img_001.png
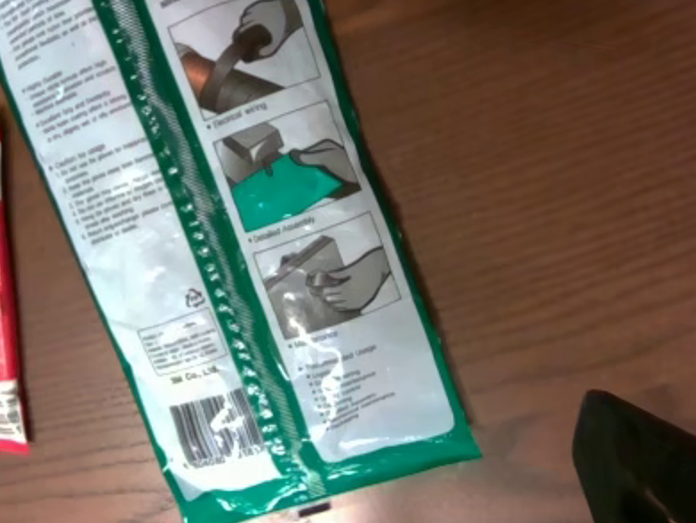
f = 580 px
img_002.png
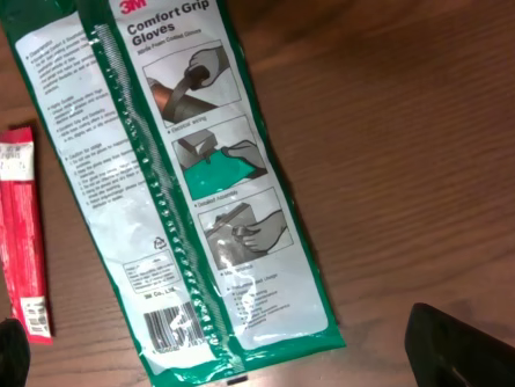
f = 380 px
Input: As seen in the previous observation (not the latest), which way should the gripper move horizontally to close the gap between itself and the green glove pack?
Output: left
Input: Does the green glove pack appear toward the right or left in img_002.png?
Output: left
